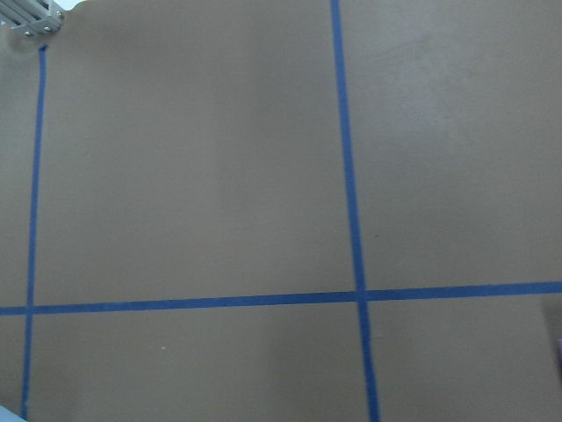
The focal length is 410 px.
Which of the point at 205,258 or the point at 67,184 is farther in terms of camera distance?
the point at 67,184

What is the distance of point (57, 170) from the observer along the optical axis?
1.683ft

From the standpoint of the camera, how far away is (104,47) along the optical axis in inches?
20.92

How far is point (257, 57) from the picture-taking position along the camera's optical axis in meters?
0.470

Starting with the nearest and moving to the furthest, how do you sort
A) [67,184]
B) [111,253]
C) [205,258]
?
[205,258] → [111,253] → [67,184]

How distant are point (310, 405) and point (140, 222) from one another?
0.270m

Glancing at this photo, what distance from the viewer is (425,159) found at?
40.1 centimetres

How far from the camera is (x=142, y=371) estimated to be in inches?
17.12

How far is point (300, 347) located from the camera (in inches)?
15.67

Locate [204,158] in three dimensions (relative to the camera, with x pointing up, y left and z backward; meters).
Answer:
(0.058, 0.088, -0.463)

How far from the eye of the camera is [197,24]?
50.0 cm

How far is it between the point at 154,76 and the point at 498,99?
15.27 inches

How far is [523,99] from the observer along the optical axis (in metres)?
0.388

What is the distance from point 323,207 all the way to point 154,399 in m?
0.269

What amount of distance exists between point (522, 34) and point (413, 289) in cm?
27.4

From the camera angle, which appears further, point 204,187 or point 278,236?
point 204,187

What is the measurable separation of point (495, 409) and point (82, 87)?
582 millimetres

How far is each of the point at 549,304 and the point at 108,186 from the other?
47.6 cm

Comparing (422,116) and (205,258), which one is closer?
(422,116)

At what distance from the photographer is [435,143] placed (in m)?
0.401

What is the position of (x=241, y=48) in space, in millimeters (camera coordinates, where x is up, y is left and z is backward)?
(189, 46, -478)

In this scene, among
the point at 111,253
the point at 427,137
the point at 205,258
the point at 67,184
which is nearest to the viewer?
the point at 427,137

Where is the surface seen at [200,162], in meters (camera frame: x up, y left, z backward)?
(0.054, 0.092, -0.464)
